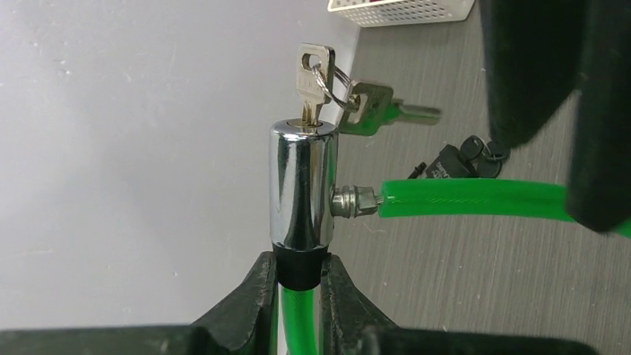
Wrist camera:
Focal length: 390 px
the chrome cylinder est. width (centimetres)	2.0
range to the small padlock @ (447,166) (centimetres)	48.3
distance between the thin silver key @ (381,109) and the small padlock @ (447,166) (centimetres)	39.3
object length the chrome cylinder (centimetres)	4.1
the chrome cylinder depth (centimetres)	11.4
